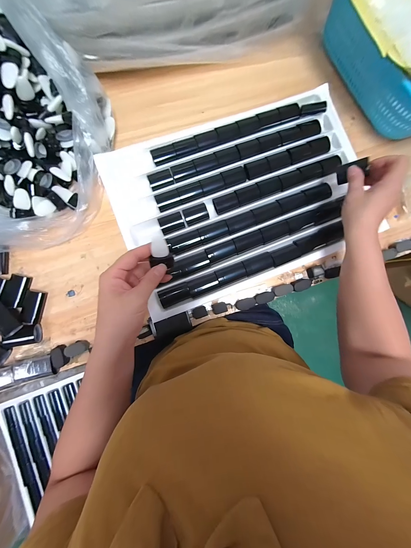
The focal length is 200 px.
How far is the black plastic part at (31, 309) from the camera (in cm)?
37.3
